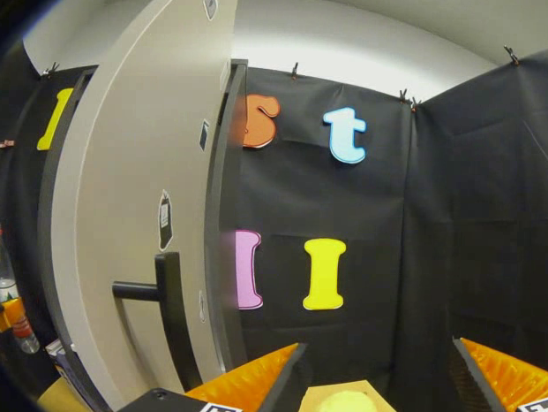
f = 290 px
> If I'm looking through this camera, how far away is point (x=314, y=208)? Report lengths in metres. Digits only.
1.117
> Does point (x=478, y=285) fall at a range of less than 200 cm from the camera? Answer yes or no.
Yes
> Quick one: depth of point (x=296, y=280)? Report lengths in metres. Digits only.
1.075
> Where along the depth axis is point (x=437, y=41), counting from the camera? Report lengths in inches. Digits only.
58.0
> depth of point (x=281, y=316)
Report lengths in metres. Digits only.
1.051
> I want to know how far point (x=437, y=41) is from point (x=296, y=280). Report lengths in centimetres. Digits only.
200.4
